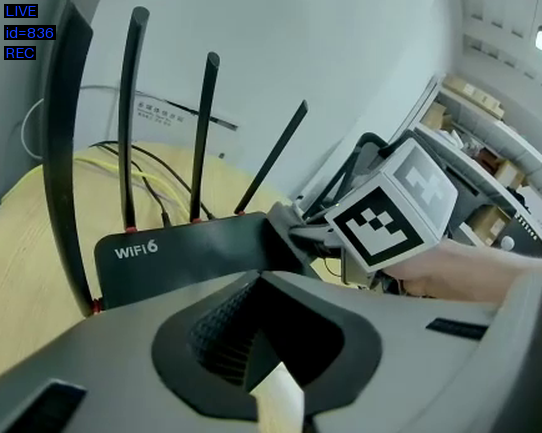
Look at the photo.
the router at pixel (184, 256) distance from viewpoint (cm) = 19
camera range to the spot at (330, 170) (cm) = 93
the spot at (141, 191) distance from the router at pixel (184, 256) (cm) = 15
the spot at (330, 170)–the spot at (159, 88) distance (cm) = 84
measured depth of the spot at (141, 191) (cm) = 25
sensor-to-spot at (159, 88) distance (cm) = 31
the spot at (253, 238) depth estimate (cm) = 27
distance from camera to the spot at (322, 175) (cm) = 93
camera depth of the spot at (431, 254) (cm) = 13
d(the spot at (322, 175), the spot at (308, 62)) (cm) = 58
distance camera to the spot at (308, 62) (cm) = 42
